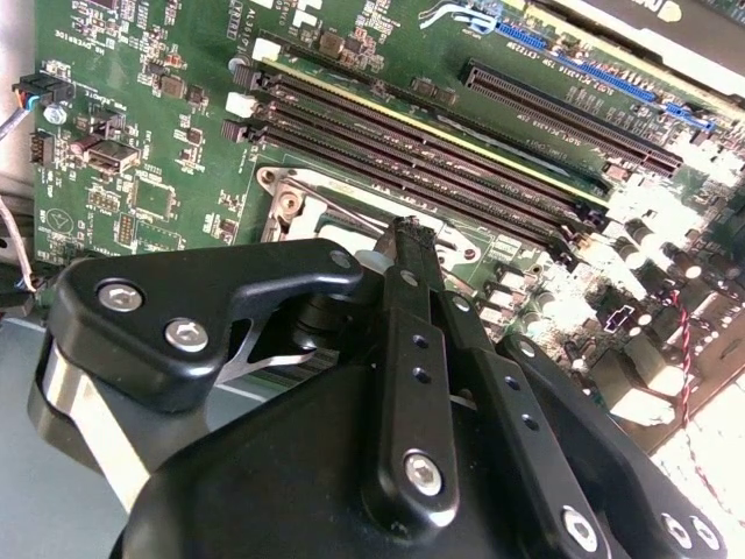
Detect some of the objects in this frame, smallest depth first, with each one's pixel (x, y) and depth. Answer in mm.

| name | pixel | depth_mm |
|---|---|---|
| blue white cable | [483, 23] | 148 |
| multicolored wire cable | [27, 103] | 162 |
| green computer motherboard | [536, 136] | 180 |
| red twisted wire | [685, 317] | 188 |

